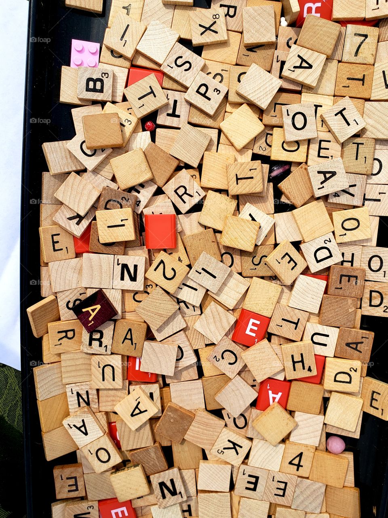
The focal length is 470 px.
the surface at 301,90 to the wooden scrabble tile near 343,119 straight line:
1 inch.
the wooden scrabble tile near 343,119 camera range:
10 inches.
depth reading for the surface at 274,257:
10 inches.
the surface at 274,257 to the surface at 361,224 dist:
2 inches.
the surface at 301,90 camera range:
10 inches.
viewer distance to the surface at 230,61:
10 inches.
